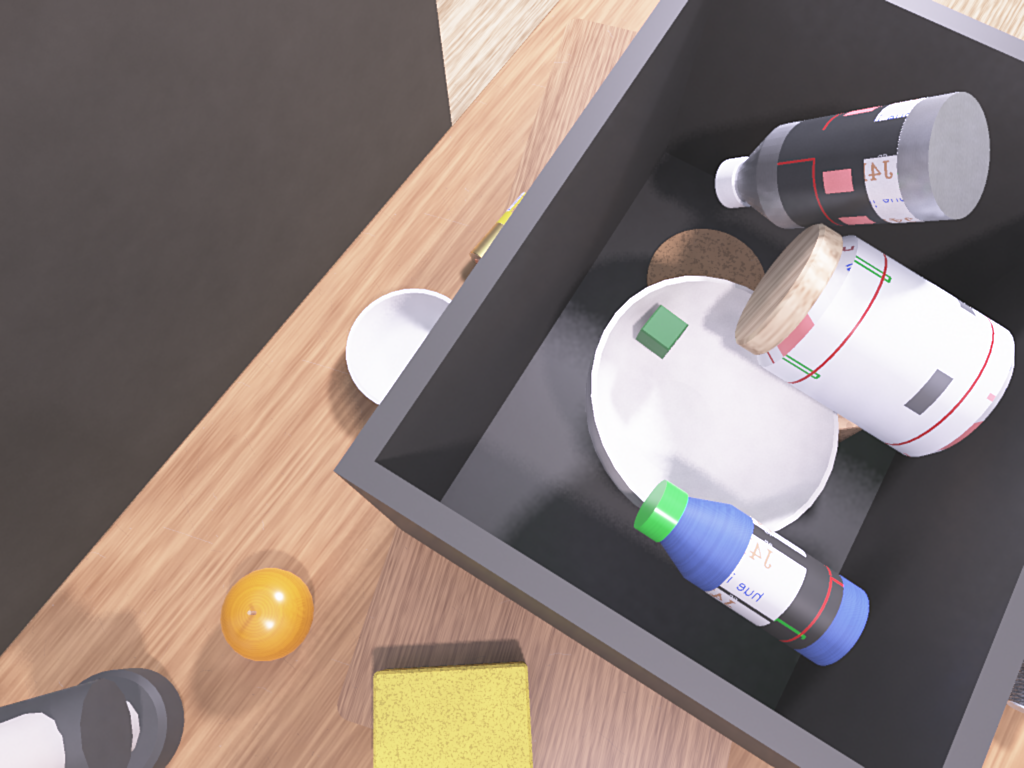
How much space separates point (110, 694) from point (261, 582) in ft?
0.339

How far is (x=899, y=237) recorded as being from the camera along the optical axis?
58.9 centimetres

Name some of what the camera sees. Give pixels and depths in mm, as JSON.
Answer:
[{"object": "jar", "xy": [876, 342], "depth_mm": 391}, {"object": "bowl", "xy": [705, 410], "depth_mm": 513}]

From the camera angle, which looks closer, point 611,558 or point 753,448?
point 753,448

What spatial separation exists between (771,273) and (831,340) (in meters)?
0.074

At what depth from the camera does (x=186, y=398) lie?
1105 mm

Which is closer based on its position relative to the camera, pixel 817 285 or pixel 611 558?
pixel 817 285

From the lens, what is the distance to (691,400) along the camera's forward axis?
51.3 cm

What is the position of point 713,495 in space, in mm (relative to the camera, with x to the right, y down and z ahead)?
(129, 71, 487)

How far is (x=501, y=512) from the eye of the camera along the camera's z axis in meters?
0.562

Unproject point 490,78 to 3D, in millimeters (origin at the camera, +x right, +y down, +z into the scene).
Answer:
(-41, -586, 1462)

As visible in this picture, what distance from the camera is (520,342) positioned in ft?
1.708

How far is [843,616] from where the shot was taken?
37.5 centimetres

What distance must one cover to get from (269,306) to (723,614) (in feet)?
2.800

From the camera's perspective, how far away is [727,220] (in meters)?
0.636

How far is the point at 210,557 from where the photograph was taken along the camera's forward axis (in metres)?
0.557

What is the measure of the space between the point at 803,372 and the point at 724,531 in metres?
0.102

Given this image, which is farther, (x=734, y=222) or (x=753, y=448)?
(x=734, y=222)
